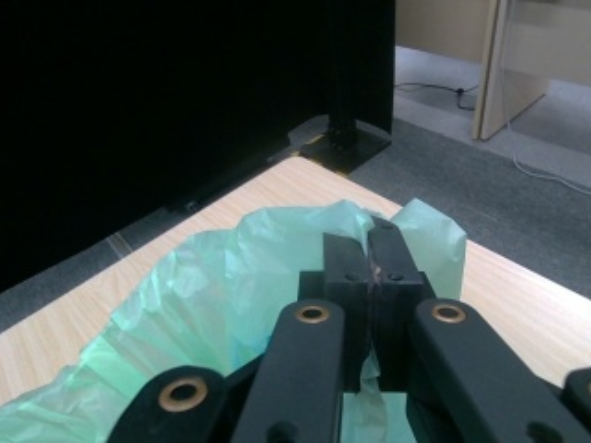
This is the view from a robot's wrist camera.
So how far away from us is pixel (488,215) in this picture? Looks like 1.4 m.
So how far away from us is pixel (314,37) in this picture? Looks like 1.6 m.
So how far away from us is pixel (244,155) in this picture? Looks like 1.7 m.
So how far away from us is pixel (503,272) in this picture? Looks like 0.4 m.
